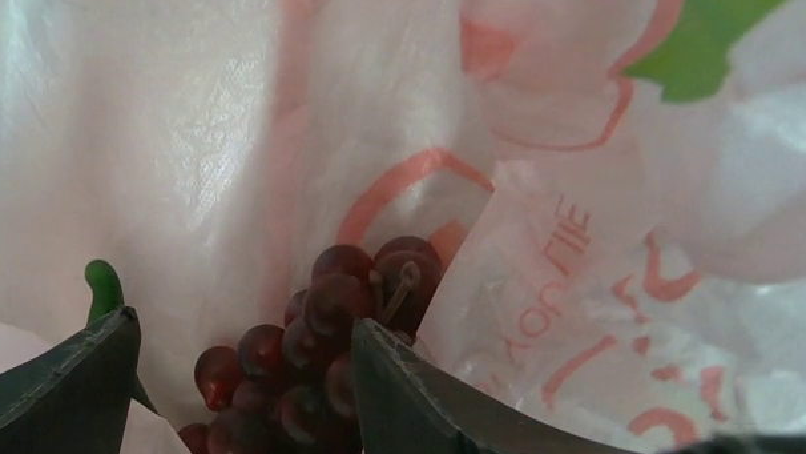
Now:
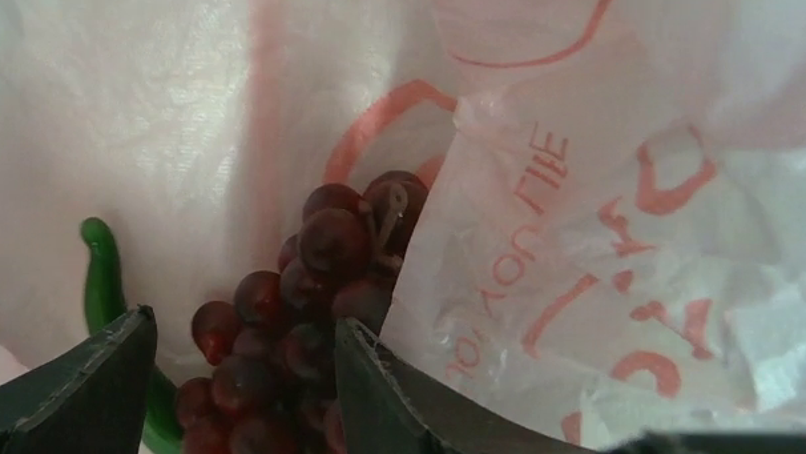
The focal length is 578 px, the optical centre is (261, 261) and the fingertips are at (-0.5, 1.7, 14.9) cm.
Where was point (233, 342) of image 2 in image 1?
[233, 392]
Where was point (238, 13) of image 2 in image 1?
[265, 70]
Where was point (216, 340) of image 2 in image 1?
[217, 385]
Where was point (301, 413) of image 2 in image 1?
out of view
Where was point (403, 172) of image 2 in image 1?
[417, 239]
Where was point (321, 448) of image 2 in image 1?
out of view
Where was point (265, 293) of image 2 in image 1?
[268, 347]
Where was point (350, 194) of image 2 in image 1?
[361, 257]
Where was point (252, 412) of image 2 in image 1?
out of view
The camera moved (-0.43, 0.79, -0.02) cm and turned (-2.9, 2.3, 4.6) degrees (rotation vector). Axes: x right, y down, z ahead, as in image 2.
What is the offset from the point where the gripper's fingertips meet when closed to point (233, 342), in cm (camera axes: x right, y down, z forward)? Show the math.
Same point in image 1: (233, 392)
Lens distortion: small
Corrected for the turn = (233, 392) rotated by (2.9, -2.3, -4.6) degrees = (219, 365)
Shift in y = 365 − 342 = 23 px
Pixels from centre = 365 − 261 = 104 px
Depth = (focal length × move down − pixels from centre × move ahead) / shift = (578 × 0.79 − 104 × (-0.02)) / 23 = (456.62 − (-2.08)) / 23 = 458.7 / 23 = 19.9 cm
Right of the camera = (x − centre x) × depth / focal length = (233 − 261) × 19.9 / 578 = -1.0 cm
Down from the camera = (y − centre y) × depth / focal length = (342 − 261) × 19.9 / 578 = 2.8 cm
From the fingertips = (right, down, depth) − fingertips = (-1.0, 2.8, 19.9) − (-0.5, 1.7, 14.9) = (-0.5, 1.1, 5.0) cm
Between the fingers? no
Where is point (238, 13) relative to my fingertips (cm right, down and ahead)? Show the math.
Same point in image 1: (265, 70)
Lens distortion: small
Corrected for the turn = (265, 70) rotated by (2.9, -2.3, -4.6) degrees = (225, 38)
Shift in y = 38 − 13 = 25 px
Pixels from centre = 38 − 261 = -223 px
Depth = (focal length × move down − pixels from centre × move ahead) / shift = (578 × 0.79 − (-223) × (-0.02)) / 25 = (456.62 − 4.46) / 25 = 452.16 / 25 = 18.1 cm
Right of the camera = (x − centre x) × depth / focal length = (238 − 261) × 18.1 / 578 = -0.7 cm
Down from the camera = (y − centre y) × depth / focal length = (13 − 261) × 18.1 / 578 = -7.8 cm
From the fingertips = (right, down, depth) − fingertips = (-0.7, -7.8, 18.1) − (-0.5, 1.7, 14.9) = (-0.2, -9.5, 3.2) cm
Between the fingers? no
